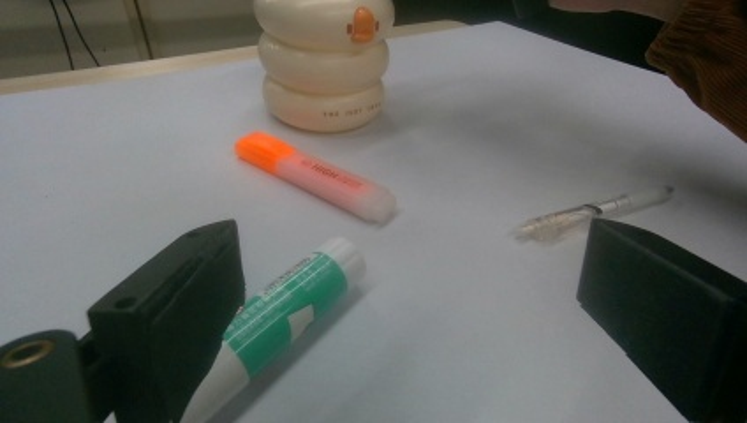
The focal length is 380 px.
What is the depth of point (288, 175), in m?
0.250
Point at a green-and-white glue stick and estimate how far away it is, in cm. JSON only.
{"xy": [275, 316], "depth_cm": 15.1}
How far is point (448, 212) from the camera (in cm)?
24.7
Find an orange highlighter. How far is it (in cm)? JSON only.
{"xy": [358, 196], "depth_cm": 23.0}
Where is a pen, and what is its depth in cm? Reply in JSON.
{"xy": [543, 230], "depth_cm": 23.6}
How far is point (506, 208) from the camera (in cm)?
25.6
